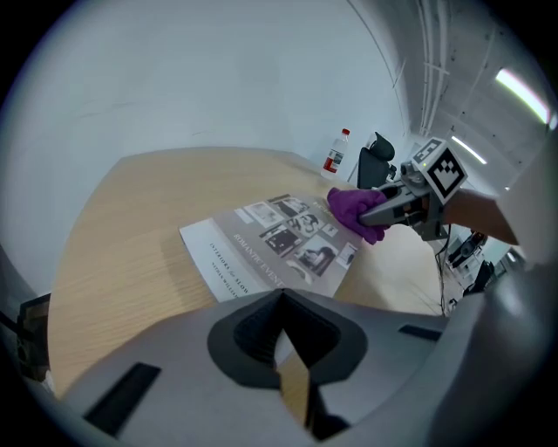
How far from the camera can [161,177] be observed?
10.49 inches

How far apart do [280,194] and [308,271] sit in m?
0.245

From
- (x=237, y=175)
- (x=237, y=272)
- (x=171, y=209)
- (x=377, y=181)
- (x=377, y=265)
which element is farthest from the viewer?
(x=377, y=181)

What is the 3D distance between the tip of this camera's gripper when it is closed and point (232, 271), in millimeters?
52

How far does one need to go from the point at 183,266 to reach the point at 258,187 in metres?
0.261

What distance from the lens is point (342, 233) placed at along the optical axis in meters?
0.204

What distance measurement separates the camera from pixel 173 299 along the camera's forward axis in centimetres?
10.5

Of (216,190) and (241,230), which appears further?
(216,190)

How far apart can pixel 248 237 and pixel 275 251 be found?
0.113 feet

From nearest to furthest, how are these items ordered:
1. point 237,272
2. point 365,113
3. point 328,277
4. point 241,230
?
1. point 237,272
2. point 328,277
3. point 241,230
4. point 365,113

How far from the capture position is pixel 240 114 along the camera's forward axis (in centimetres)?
54.2

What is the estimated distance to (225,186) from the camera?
0.303m

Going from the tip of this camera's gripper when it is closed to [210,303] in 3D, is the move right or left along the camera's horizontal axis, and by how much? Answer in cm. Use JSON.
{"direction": "left", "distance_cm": 7.9}

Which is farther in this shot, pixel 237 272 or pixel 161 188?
pixel 161 188

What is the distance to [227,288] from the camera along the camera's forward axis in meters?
0.100

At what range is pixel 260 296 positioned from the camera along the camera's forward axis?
0.094 m

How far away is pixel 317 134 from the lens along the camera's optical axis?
2.971 ft

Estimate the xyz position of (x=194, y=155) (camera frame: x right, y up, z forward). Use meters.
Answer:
(-0.325, 0.262, 0.426)

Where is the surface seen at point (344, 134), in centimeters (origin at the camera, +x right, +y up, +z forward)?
(27.2, 36.8, 45.3)

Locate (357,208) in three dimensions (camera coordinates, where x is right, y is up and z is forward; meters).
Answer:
(0.137, 0.027, 0.209)

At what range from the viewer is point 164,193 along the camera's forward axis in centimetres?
22.5

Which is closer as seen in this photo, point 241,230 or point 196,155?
point 241,230

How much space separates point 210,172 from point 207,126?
373mm

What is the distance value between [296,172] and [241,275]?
0.507 metres

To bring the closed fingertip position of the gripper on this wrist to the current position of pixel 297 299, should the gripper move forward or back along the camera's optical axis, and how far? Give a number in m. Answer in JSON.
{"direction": "back", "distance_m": 0.021}

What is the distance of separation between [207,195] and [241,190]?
0.079m

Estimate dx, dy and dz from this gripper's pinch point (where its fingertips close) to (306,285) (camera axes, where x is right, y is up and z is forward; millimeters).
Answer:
(19, -7, 10)
